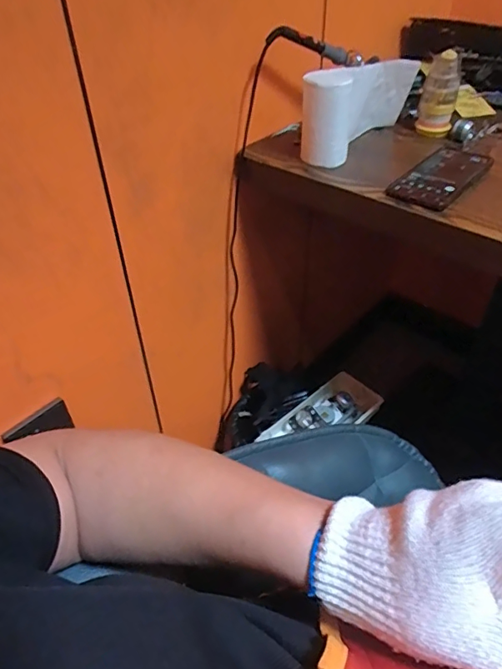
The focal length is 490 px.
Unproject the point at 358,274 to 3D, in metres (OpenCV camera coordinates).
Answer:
(0.228, -0.127, 1.025)

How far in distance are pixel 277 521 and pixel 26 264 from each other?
0.431 metres

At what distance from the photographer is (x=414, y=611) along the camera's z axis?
23.0 cm

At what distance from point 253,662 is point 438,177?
0.544 metres

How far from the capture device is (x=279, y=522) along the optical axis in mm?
286

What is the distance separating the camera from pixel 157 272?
70.1 cm

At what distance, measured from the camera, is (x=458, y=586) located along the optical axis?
0.221m

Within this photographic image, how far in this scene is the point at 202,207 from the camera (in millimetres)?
679

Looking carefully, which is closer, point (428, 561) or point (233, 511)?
point (428, 561)

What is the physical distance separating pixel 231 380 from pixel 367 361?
558mm

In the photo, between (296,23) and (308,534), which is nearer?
(308,534)

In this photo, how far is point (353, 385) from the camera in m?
0.956

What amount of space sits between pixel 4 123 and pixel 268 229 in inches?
18.00

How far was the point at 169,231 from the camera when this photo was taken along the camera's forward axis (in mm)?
672

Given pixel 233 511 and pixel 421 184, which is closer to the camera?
pixel 233 511

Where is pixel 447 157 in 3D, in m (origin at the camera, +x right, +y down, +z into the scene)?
(0.252, -0.228, 0.623)

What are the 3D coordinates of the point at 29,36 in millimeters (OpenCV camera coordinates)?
(-189, -255, 418)

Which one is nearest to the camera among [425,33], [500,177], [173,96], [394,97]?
[173,96]

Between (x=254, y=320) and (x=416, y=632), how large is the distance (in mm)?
704

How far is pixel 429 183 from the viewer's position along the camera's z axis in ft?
1.880

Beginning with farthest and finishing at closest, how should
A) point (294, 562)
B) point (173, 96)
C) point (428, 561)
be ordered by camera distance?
point (173, 96)
point (294, 562)
point (428, 561)

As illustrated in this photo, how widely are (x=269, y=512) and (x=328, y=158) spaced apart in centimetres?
47.5

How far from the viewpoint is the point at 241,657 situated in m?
0.222
